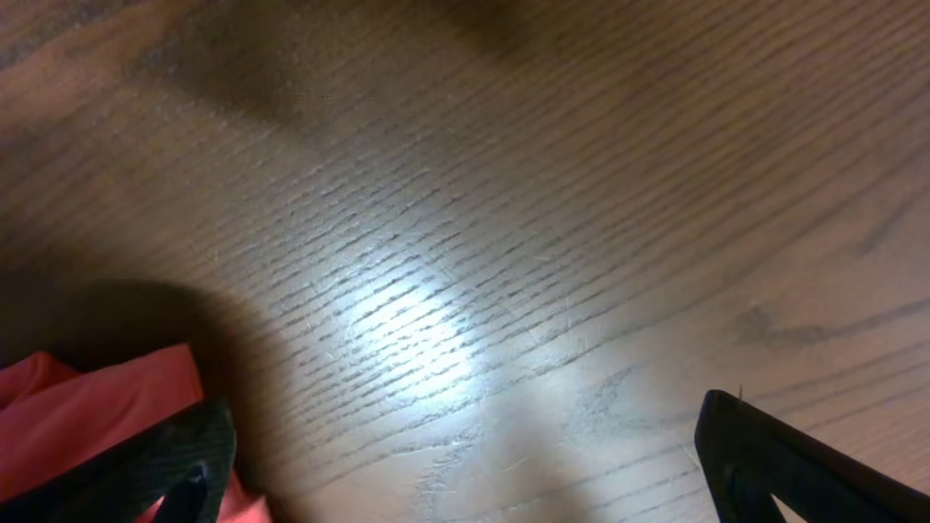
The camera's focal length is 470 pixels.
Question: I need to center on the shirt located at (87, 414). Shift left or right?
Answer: left

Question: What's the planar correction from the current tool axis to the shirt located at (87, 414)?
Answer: left 4.8 in and down 1.5 in

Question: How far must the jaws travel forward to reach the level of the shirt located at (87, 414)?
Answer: 1.8 in

